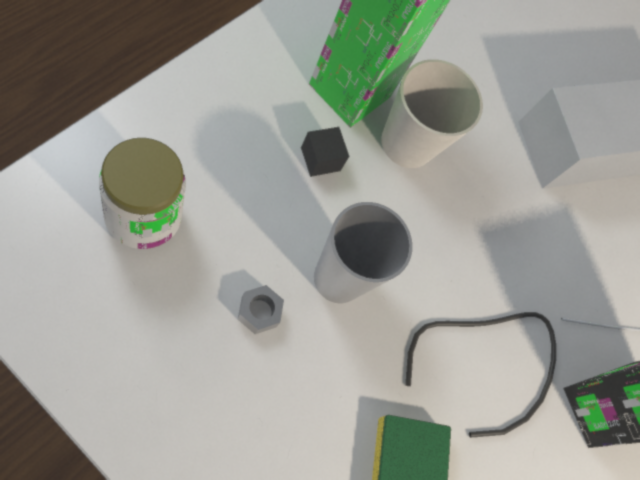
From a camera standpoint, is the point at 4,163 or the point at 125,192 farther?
the point at 4,163

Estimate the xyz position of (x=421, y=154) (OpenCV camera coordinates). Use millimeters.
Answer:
(106, -89, 710)

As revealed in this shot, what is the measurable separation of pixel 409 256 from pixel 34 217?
35.0 centimetres

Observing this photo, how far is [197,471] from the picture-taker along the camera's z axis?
593mm

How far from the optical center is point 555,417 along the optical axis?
2.266 ft

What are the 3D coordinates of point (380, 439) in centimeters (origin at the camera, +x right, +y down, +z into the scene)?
(5.6, 18.4, 62.5)

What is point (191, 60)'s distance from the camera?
0.734m

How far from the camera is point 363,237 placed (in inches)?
25.58

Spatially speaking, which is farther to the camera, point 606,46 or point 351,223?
point 606,46

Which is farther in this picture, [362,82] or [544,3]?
[544,3]

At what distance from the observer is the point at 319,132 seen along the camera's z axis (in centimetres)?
69.9

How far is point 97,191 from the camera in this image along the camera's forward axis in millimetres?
659

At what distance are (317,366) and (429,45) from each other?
16.35 inches

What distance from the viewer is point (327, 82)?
728mm

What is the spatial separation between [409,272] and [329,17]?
31.9 cm

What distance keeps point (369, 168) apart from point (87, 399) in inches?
14.44

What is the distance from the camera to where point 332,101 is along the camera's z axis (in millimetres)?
744

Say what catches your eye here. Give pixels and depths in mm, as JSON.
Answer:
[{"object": "block", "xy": [324, 151], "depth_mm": 693}]
